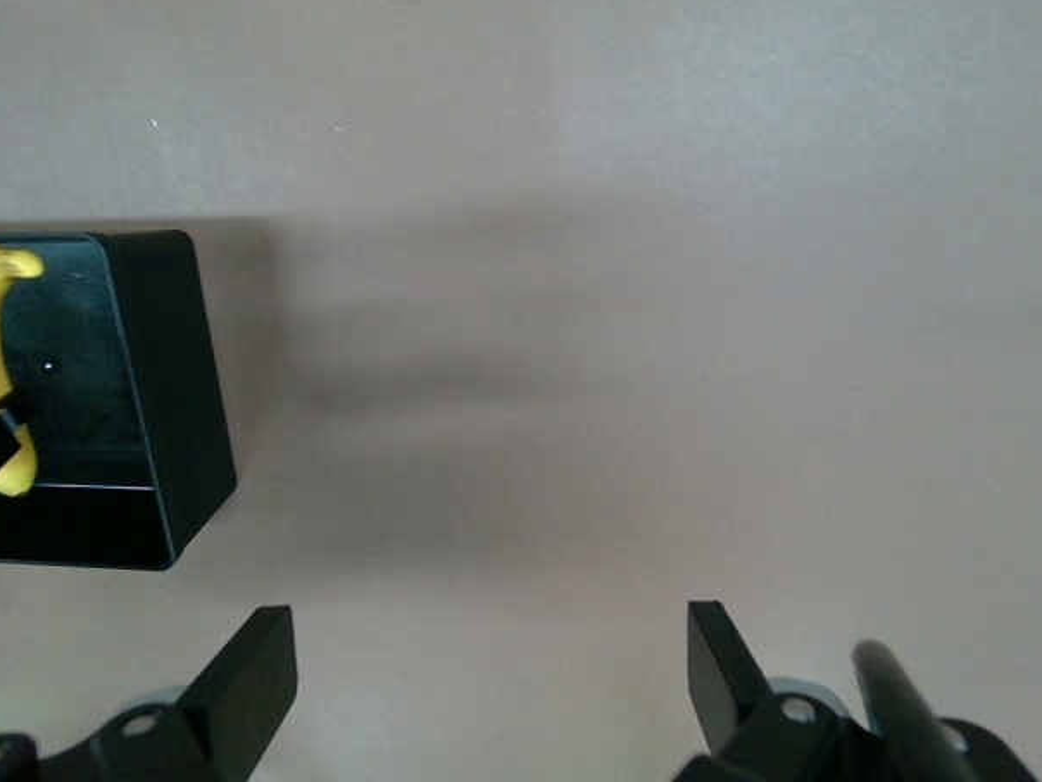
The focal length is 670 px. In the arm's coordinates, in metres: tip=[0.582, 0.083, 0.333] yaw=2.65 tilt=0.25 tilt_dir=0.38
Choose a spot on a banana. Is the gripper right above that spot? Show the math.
Banana: pixel (0, 264)
Going straight down, the gripper lands at: (589, 315)
Error right in the picture: about -0.367 m
Error up in the picture: about 0.047 m
Picture right, in the arm's axes = (cos(yaw), sin(yaw)) = (cos(2.65), sin(2.65)) = (-0.882, 0.472)
Picture up, in the arm's axes = (-sin(yaw), cos(yaw)) = (-0.472, -0.882)
Move = error right * picture right + error up * picture up = -0.367 * (-0.882, 0.472) + 0.047 * (-0.472, -0.882) = (0.302, -0.215) m
Target = tip + move = (0.582, 0.083) + (0.302, -0.215) = (0.884, -0.132) m
Distance to move = sqrt(0.302^2 + (-0.215)^2) = 0.371 m
Lined up (within 0.02 m)? 0.371 >= 0.02, so no
